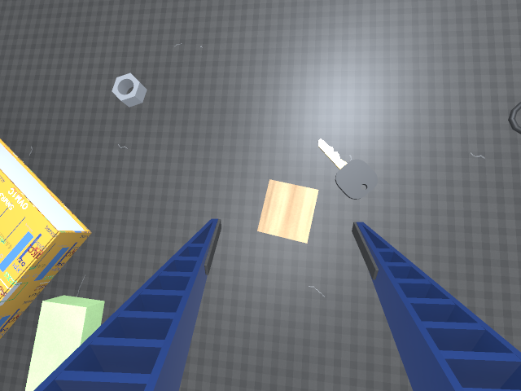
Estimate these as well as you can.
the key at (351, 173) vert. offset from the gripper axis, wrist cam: 0.017 metres up
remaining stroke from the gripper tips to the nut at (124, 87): 0.087 metres
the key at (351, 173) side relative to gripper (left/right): Right
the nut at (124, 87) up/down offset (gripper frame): 0.061 metres up
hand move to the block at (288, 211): 0.002 metres to the right, 0.002 metres up and 0.011 metres forward
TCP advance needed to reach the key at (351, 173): 0.035 metres
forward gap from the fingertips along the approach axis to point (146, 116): 0.076 metres
